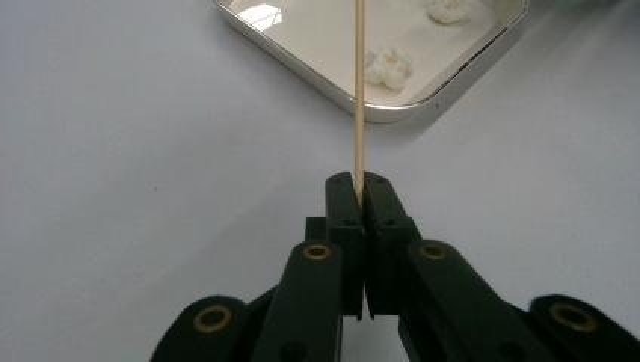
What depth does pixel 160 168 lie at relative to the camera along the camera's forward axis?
0.480 ft

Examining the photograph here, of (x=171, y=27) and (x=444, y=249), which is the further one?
(x=171, y=27)

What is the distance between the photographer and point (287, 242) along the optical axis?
132 mm

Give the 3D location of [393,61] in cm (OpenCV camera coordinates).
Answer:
(3.8, -6.2, 17.0)

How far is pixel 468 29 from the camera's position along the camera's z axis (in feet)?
0.665

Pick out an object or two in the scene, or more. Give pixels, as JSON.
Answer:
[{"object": "wooden skewer", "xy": [360, 91]}]

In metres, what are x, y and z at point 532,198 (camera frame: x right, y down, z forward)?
(0.096, 0.008, 0.148)

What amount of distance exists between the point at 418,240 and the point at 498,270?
0.080 metres

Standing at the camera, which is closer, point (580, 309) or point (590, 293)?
point (580, 309)

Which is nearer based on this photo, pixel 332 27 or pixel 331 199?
pixel 331 199

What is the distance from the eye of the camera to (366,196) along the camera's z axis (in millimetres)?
90

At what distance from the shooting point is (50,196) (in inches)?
5.40

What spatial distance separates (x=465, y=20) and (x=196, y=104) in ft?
0.566

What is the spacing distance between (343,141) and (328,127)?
1.1 cm

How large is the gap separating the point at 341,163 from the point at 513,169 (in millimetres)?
82

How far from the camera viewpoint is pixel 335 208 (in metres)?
0.084

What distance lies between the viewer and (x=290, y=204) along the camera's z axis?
5.54 inches

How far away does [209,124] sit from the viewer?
160mm
